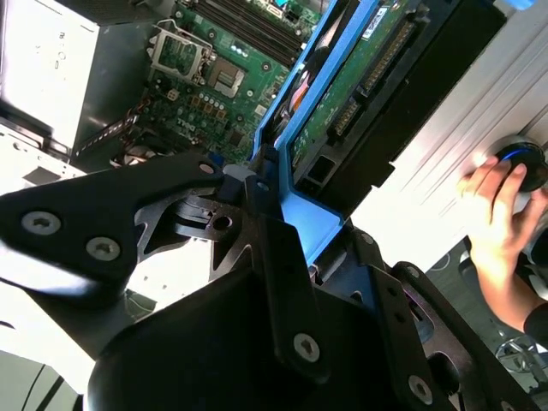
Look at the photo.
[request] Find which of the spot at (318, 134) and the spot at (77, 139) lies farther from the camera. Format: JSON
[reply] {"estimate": "spot at (77, 139)"}
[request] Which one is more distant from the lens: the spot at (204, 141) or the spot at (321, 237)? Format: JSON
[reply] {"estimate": "spot at (204, 141)"}
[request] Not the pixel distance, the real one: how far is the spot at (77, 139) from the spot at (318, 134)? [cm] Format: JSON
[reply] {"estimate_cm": 31.2}
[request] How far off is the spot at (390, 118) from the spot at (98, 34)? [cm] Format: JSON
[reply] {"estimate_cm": 28.6}
